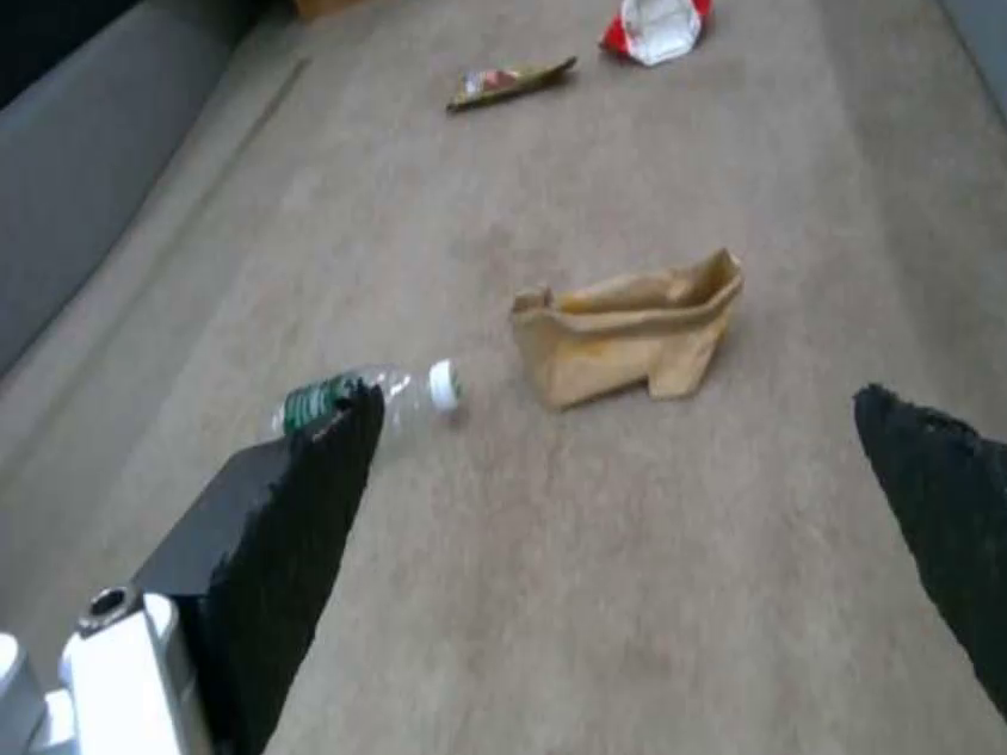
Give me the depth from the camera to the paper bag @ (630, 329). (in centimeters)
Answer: Around 47.3 cm.
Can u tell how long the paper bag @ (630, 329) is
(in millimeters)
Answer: Around 171 mm.
